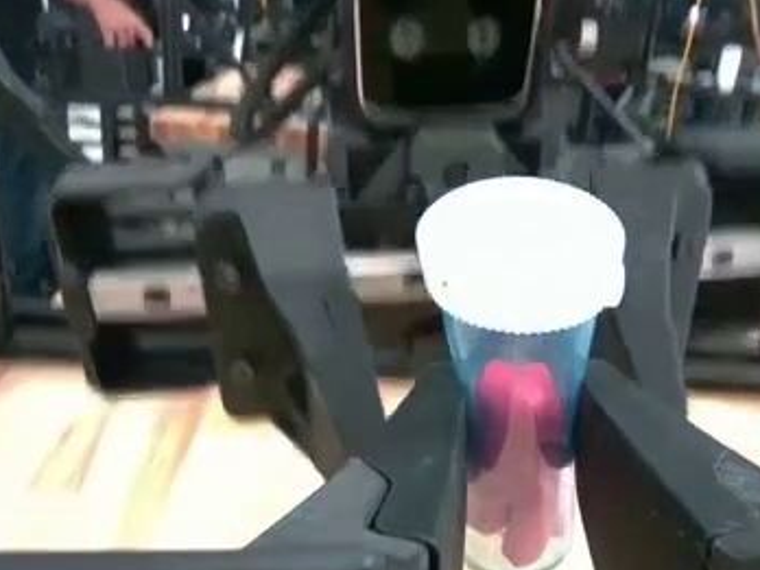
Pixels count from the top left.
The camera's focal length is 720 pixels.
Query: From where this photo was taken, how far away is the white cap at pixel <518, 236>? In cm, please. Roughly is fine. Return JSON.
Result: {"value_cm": 9}
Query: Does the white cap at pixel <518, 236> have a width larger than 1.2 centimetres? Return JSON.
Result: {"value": true}
